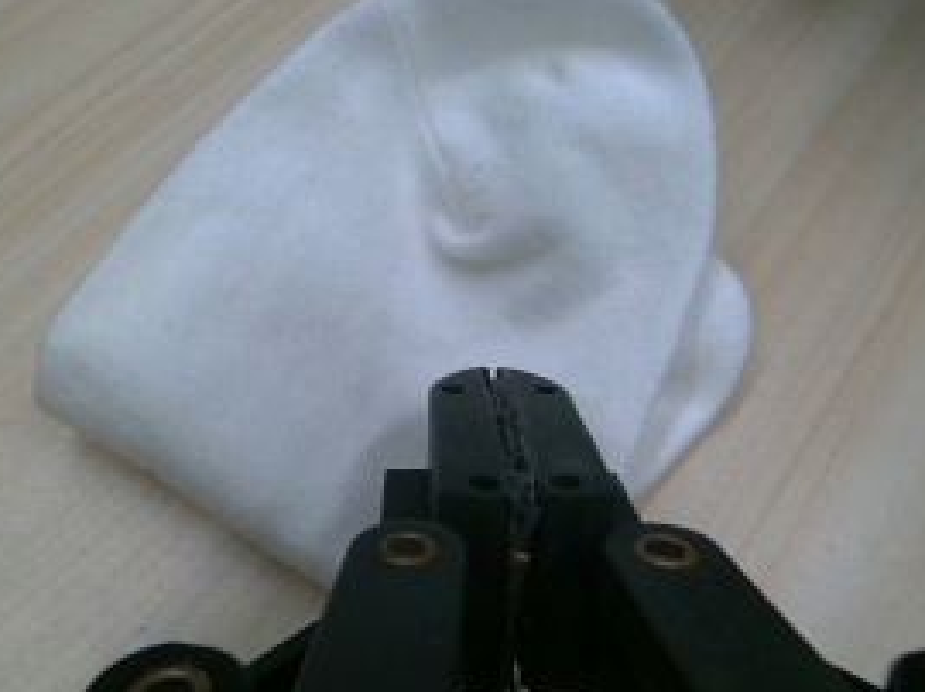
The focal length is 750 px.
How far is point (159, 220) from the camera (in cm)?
9.4
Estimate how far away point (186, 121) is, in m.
0.147
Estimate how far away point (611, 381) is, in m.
0.097
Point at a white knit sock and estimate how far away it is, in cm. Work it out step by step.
Pixel: (436, 214)
Endpoints: (39, 373), (715, 182)
Size in the image = √((715 − 39)² + (373 − 182)²) = 702 px
Physical size ≈ 8.9 cm
Depth = focal length × physical size / size in the image = 750 × 8.9 / 702 = 9.5 cm
